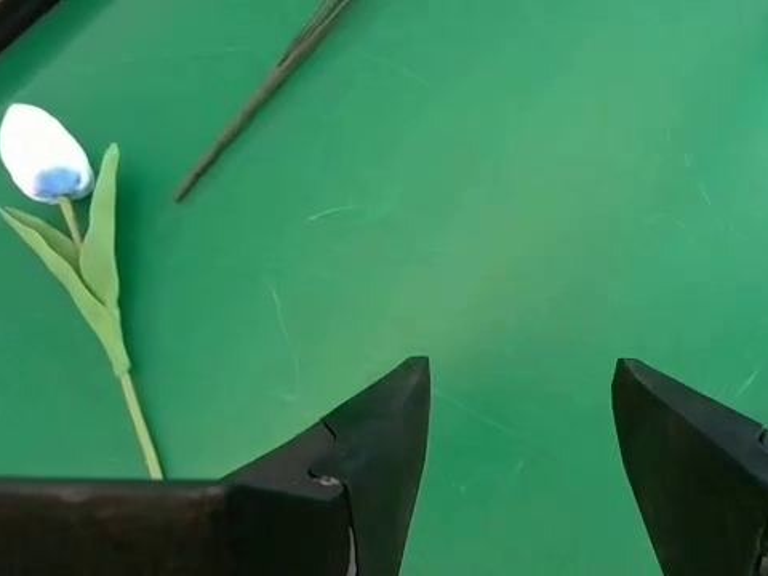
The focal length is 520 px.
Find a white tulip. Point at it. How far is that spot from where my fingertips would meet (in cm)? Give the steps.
Where the fingertips would meet: pixel (507, 383), depth: about 11.0 cm
White tulip: pixel (44, 157), depth: about 25.3 cm
Forward = object depth - fingertip depth = 25.3 - 11.0 = 14.3 cm
Right of the fingertips: about -21.5 cm
Down from the fingertips: about -8.6 cm
Distance = sqrt(forward^2 + right^2 + down^2) = sqrt(14.3^2 + (-21.5)^2 + (-8.6)^2) = 27.2 cm
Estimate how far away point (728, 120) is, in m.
0.284
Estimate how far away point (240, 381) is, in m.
0.252
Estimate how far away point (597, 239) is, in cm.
27.0
